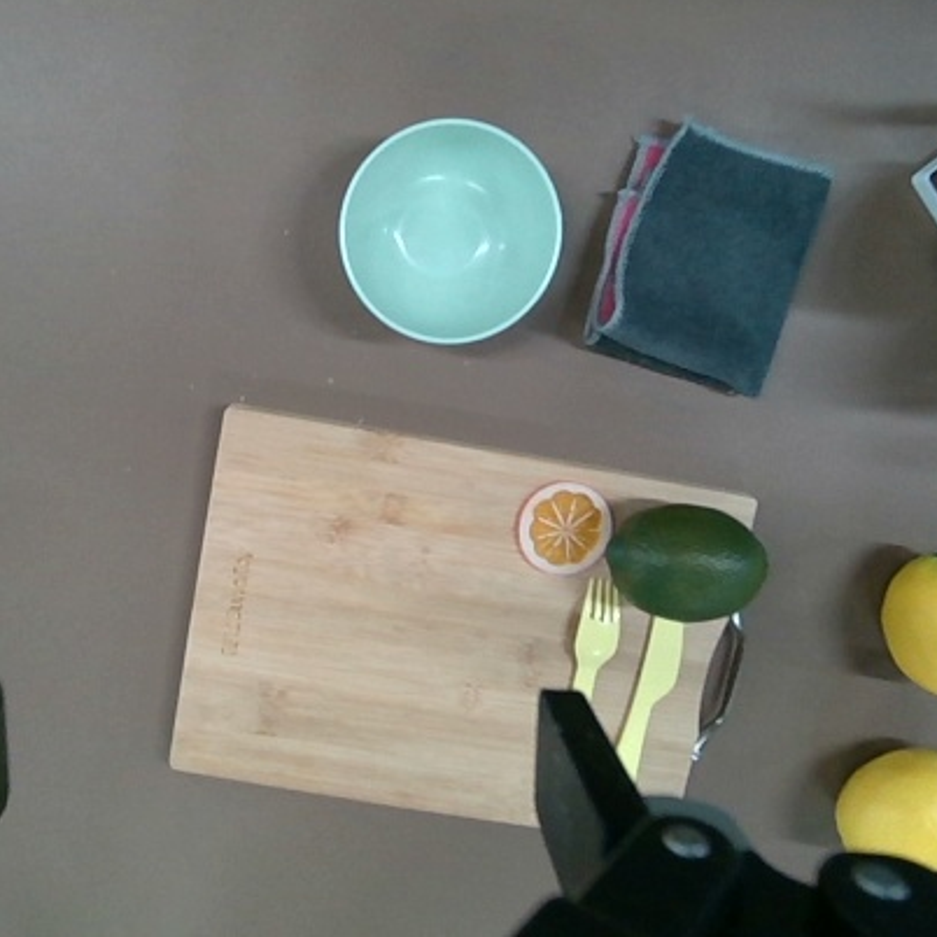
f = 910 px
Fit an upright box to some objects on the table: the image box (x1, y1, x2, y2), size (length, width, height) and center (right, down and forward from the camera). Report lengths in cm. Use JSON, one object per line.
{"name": "dark gray folded cloth", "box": [585, 124, 830, 396], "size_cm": [13.9, 11.5, 4.1], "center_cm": [13.7, -12.4, 53.7]}
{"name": "mint green bowl", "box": [340, 119, 562, 345], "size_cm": [11.8, 11.8, 4.7], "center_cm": [-1.3, -13.4, 51.0]}

